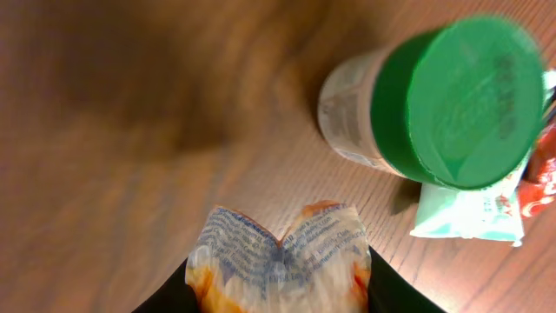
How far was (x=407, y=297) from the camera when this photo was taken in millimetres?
58

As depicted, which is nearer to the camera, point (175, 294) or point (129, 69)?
point (175, 294)

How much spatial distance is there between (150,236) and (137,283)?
3.1 centimetres

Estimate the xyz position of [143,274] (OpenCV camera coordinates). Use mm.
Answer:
(-82, 74, 174)

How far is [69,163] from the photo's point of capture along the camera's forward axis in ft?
0.522

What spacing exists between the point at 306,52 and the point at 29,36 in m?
0.154

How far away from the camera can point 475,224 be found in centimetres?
18.8

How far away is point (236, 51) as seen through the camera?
0.173m

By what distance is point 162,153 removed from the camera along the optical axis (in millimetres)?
170

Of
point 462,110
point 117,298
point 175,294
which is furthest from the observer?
point 117,298

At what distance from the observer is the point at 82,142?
0.159m

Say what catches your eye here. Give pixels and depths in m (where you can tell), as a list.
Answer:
- green-lidded jar [434, 99]: 0.105 m
- pale pouch [470, 213]: 0.187 m
- crinkled packet [280, 255]

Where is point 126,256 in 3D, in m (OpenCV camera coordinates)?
(-0.091, 0.062, 0.171)

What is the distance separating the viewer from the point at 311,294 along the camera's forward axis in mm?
67

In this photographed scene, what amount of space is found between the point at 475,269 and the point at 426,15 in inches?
8.20

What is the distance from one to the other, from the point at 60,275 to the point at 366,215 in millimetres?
199

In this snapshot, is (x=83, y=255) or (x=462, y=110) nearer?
(x=462, y=110)

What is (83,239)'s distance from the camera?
16.5cm
